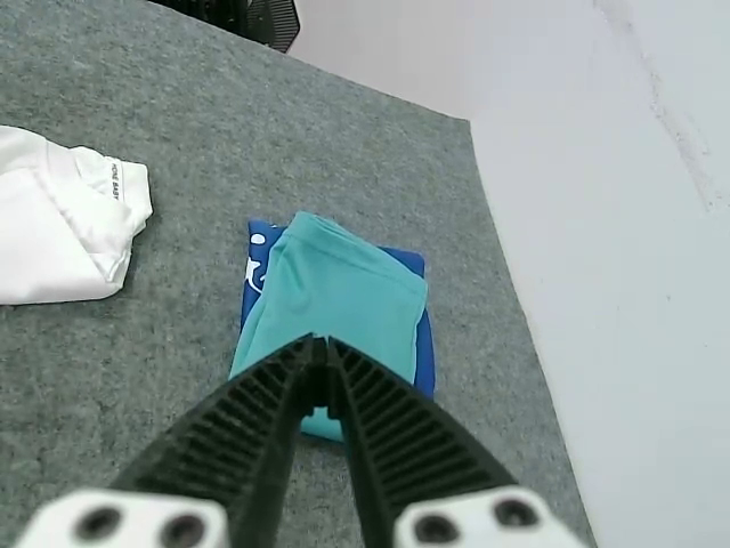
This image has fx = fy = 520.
[request] Report the point-to-point distance between the folded teal shirt at pixel (332, 301) and the folded blue shirt at pixel (424, 344). (in inches) A rough figure will do. Format: JSON
[reply] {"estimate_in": 4}
[request] Say the depth of the folded blue shirt at pixel (424, 344). (in inches) A rough figure will do. Format: JSON
[reply] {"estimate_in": 19}
[request] From the camera's viewpoint, is the point at (718, 418) closer in than the point at (43, 437)? Format: JSON
[reply] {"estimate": false}
